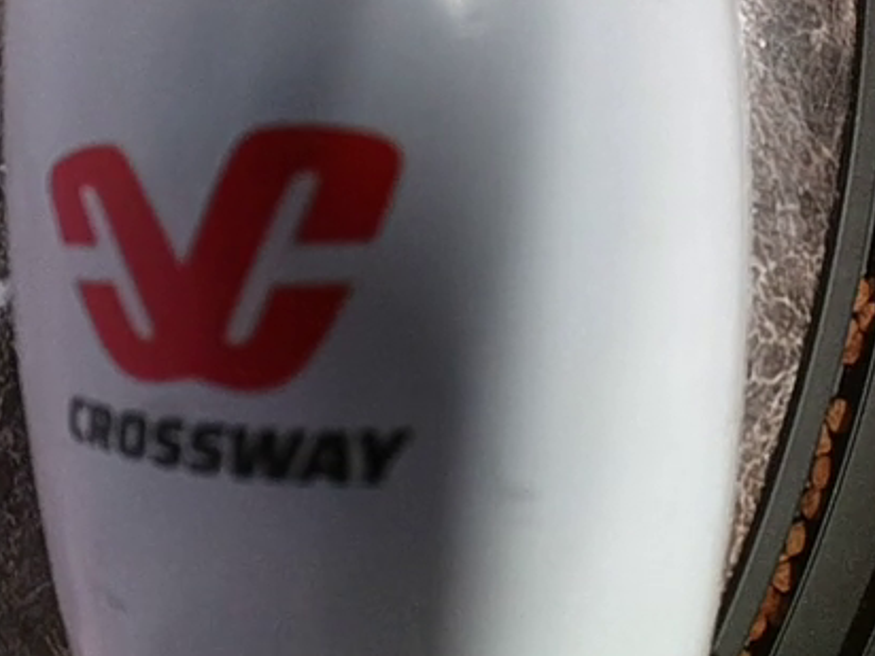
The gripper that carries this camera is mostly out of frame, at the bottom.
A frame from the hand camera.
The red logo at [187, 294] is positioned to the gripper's left.
